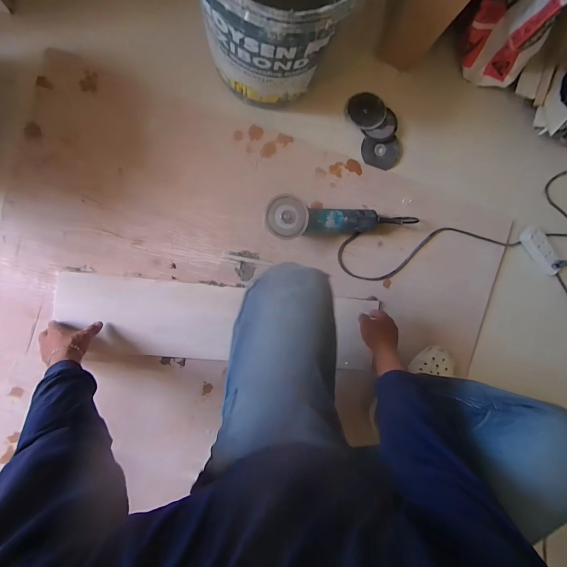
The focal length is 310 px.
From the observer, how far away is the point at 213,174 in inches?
29.10

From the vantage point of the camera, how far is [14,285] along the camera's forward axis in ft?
2.26

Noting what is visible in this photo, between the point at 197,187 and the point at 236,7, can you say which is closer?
the point at 236,7

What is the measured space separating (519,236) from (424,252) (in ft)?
0.97

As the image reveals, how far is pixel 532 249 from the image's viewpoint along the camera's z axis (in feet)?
2.87

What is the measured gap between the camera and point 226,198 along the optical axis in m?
0.75

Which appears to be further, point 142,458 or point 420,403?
point 142,458

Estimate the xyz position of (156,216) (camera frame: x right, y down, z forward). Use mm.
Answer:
(-303, -160, 729)

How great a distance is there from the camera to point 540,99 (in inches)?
30.96

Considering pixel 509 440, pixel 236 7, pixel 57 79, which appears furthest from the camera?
pixel 57 79

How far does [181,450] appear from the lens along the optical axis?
28.67 inches

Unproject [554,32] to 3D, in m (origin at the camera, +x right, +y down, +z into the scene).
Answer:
(0.708, -0.657, 0.800)

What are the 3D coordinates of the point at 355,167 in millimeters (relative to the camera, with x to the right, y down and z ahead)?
(184, -295, 780)

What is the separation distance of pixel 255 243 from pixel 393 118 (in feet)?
1.59

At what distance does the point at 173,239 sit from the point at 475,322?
847 mm

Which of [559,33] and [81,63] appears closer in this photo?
[81,63]

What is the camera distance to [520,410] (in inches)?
15.94

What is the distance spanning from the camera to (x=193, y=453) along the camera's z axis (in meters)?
0.73

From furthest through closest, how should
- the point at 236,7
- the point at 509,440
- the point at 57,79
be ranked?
the point at 57,79, the point at 236,7, the point at 509,440

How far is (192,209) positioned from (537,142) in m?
0.95

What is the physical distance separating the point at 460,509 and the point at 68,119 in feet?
3.14

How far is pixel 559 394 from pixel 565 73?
0.88 meters

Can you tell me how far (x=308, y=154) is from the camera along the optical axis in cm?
77.8
